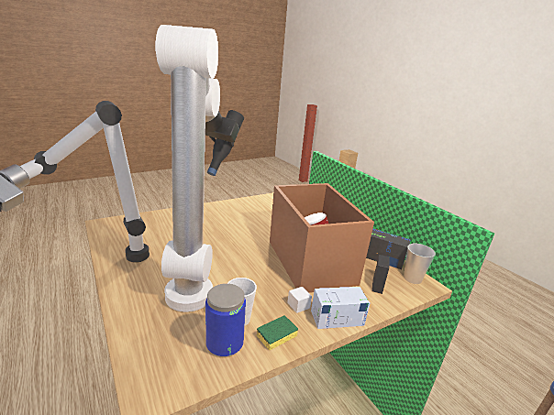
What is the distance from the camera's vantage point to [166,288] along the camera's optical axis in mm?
915

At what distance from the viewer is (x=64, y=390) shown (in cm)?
153.0

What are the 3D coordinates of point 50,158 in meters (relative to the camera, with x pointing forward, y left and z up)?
(0.951, 0.626, 0.136)

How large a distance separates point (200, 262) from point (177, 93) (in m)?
0.394

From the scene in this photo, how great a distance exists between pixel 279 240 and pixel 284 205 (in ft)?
0.449

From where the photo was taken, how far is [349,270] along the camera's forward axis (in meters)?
1.013

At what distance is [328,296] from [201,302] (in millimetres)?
331

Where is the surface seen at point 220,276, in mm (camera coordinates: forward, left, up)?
(1039, 171, -209)

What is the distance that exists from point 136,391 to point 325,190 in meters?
0.820

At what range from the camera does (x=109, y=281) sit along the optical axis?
973 mm

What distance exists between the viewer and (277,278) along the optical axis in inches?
41.48

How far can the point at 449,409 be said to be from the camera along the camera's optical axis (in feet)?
5.267

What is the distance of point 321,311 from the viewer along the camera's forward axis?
848 mm

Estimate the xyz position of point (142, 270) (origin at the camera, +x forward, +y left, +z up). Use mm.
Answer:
(1032, 405, -191)

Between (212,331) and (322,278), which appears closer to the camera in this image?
(212,331)

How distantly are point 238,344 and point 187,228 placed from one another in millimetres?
295

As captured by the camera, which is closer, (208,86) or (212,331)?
(212,331)

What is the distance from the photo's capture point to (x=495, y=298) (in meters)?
2.417

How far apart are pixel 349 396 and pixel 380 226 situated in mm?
853

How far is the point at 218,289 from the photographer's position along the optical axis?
0.760 metres

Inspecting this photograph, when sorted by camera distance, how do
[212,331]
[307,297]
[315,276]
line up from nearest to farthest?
[212,331] < [307,297] < [315,276]

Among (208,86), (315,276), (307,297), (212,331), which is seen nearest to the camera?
(212,331)

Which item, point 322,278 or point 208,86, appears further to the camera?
point 322,278
